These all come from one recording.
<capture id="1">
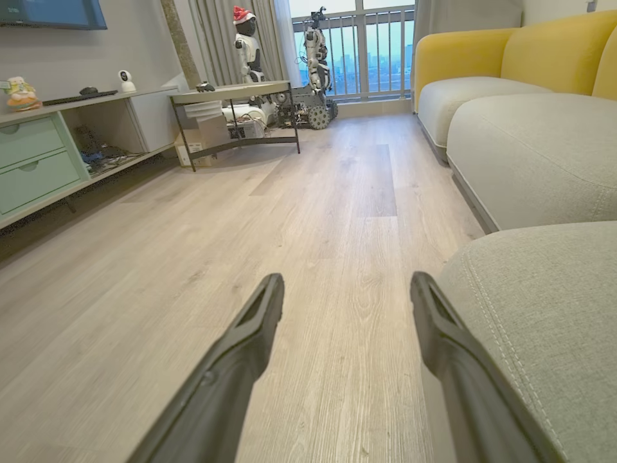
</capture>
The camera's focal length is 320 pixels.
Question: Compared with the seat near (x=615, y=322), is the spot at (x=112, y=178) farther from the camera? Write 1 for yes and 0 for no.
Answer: 1

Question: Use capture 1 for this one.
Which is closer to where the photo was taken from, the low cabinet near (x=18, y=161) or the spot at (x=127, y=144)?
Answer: The low cabinet near (x=18, y=161)

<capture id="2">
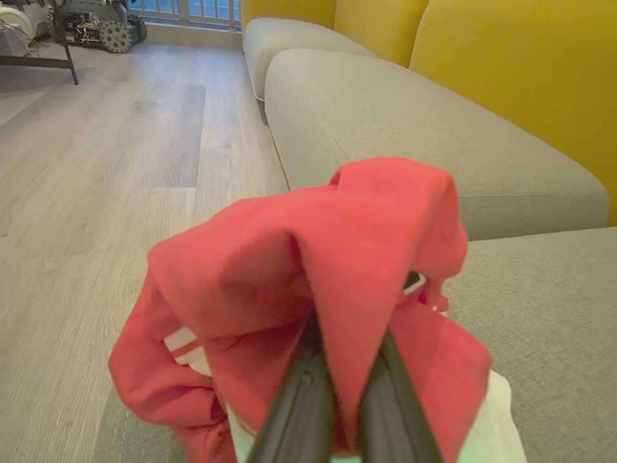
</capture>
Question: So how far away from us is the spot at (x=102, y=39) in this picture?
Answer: 2.40 meters

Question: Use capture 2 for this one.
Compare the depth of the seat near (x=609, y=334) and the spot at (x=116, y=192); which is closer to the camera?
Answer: The seat near (x=609, y=334)

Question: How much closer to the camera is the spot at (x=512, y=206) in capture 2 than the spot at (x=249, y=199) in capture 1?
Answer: 1.14 meters

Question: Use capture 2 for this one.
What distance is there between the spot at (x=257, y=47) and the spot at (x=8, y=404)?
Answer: 1.49 meters

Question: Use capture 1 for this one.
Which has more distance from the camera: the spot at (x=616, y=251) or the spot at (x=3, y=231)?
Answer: The spot at (x=3, y=231)

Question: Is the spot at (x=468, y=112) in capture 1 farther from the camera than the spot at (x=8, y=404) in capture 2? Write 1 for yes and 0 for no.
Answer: 1

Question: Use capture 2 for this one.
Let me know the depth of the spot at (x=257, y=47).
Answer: 1.50 meters

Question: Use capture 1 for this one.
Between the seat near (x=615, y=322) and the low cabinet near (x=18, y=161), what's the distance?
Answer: 1.83 meters

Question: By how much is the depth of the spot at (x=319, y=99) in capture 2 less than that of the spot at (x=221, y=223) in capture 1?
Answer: 0.66 meters

